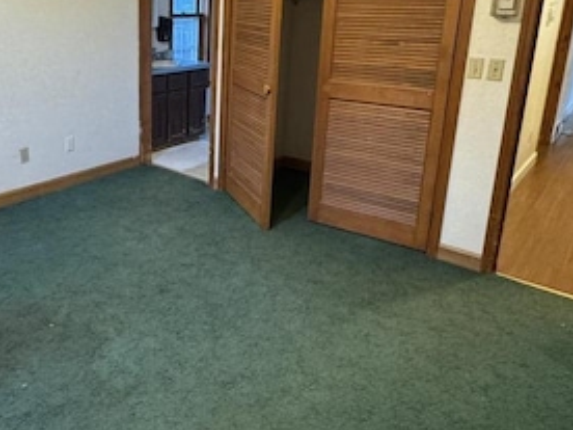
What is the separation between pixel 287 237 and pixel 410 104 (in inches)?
41.1

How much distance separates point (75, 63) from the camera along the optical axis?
3610 millimetres

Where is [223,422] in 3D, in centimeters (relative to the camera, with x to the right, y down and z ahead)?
(-24, 70, 199)

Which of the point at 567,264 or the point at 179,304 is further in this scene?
the point at 567,264

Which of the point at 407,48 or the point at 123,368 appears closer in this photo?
the point at 123,368

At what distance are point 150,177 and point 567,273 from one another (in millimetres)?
2744

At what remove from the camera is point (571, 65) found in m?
6.61

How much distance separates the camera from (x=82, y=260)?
113 inches

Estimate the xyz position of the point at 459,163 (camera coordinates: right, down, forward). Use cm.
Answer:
(89, -31, 315)

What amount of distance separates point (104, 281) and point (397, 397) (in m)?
1.43

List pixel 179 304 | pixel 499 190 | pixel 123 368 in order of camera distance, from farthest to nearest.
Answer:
pixel 499 190 > pixel 179 304 > pixel 123 368

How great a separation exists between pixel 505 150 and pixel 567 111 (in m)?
4.86

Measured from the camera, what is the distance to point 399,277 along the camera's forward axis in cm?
309

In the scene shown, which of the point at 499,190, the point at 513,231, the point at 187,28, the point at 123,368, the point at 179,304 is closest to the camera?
the point at 123,368

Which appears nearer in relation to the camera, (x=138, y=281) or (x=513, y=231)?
(x=138, y=281)

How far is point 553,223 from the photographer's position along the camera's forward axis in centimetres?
399

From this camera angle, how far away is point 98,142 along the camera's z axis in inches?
158

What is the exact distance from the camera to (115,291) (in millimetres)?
2644

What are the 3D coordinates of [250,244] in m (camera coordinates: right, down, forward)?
(-0.24, 0.15, 3.29)

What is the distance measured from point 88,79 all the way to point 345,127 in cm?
190

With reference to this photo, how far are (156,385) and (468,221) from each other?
194 cm

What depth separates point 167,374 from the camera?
217 cm

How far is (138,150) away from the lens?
14.5 feet
